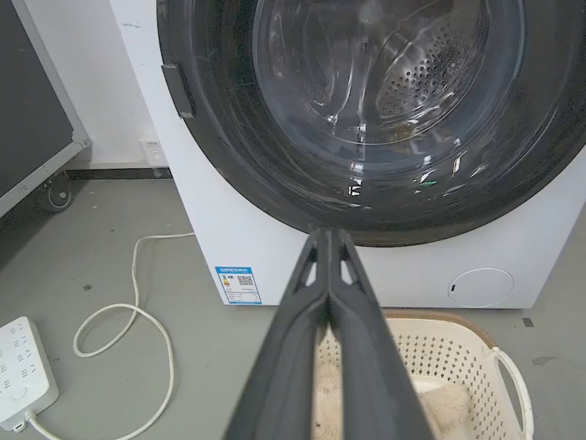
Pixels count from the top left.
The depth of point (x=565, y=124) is 333 millimetres.
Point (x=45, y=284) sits 904 millimetres from the camera.
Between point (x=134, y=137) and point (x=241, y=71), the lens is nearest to point (x=241, y=71).
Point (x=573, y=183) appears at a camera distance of 418 millimetres.
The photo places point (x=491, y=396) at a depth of 420 millimetres.
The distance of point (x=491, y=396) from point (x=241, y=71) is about 524 millimetres.
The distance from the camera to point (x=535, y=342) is 567 millimetres.
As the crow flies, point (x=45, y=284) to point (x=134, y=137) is 508 millimetres.
